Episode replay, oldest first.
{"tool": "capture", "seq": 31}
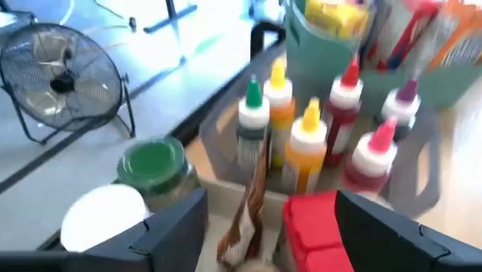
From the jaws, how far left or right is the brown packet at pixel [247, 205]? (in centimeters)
0.9cm left
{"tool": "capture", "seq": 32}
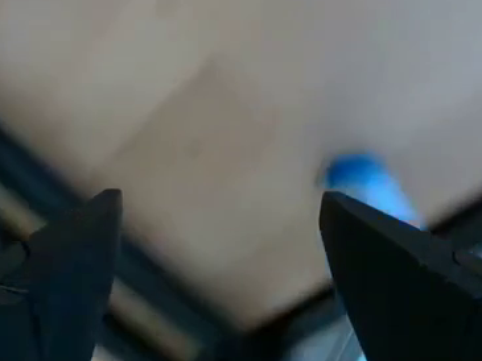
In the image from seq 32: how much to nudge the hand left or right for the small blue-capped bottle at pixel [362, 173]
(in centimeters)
7.5cm right
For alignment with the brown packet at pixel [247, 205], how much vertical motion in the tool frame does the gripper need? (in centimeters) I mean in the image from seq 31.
4.6cm down
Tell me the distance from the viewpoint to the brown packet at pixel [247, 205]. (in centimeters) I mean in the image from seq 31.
19.4cm
